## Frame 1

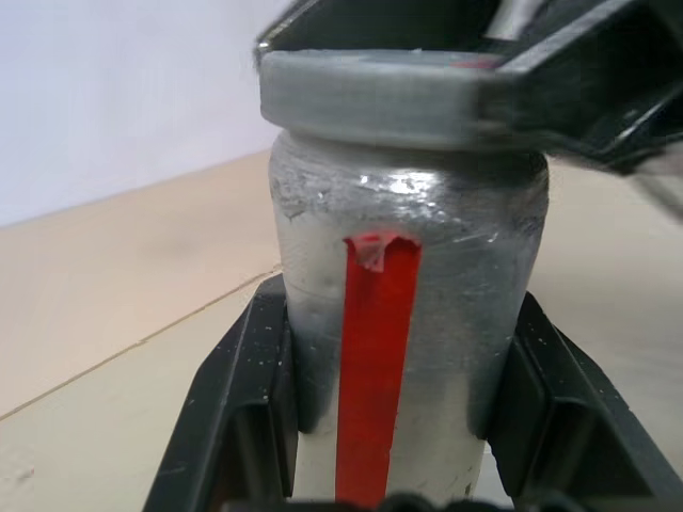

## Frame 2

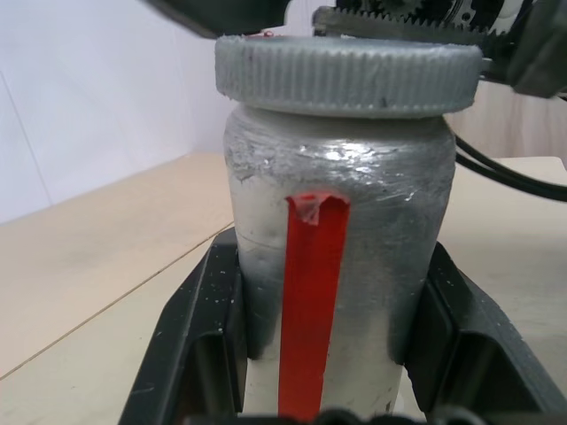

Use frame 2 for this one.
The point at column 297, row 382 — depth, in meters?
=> 0.070 m.
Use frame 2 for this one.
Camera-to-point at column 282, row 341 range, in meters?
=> 0.067 m.
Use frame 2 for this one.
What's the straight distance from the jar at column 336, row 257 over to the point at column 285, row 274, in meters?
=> 0.010 m.
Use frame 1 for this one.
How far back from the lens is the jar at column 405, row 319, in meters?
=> 0.059 m.
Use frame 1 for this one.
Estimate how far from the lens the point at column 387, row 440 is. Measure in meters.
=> 0.068 m.
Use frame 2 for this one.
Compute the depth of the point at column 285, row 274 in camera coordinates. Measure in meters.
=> 0.061 m.
